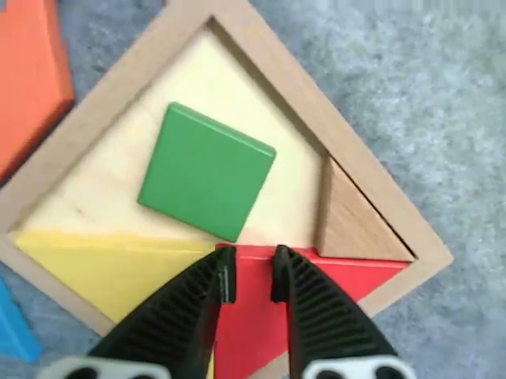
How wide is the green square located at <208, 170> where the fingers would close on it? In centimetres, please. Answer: Around 3.5 centimetres across.
